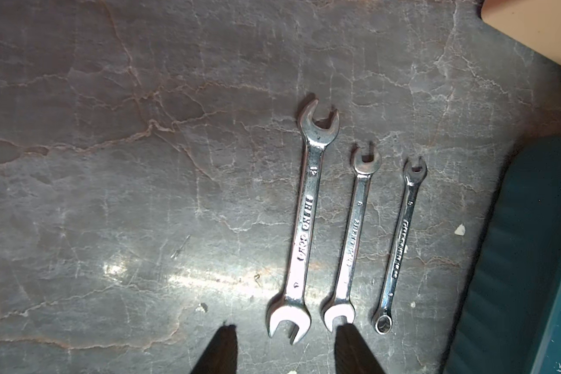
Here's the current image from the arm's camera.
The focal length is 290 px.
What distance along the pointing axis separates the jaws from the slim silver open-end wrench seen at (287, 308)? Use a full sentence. Moving straight along its axis, the tool tip reaches the level of the slim silver open-end wrench seen at (287, 308) after 7.4 cm.
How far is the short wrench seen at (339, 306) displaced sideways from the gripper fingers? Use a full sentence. To be in line with the short wrench seen at (339, 306), the fingertips should slide 3.6 cm to the right.
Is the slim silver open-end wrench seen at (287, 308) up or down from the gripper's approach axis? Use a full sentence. In the end effector's frame, the vertical direction toward the slim silver open-end wrench seen at (287, 308) is down.
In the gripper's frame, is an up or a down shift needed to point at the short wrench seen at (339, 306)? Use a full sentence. In the tool frame, pointing straight at the short wrench seen at (339, 306) requires the gripper to move down.
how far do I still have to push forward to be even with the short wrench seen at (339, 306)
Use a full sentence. For the fingertips to be even with the short wrench seen at (339, 306), the arm must advance 7.8 cm.
